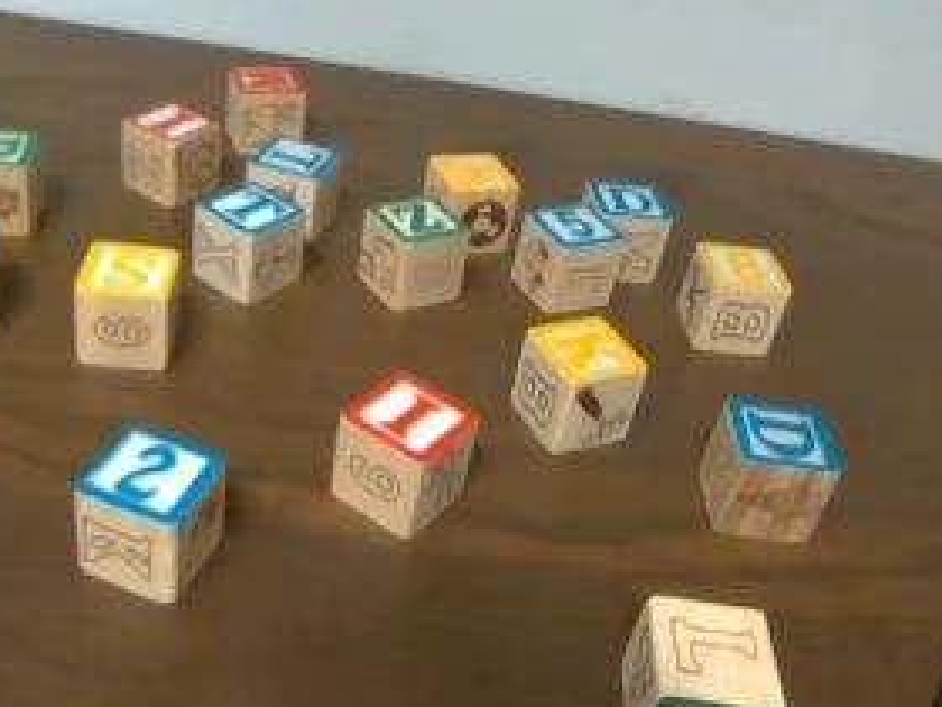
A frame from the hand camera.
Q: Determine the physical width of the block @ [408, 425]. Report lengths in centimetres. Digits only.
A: 4.0
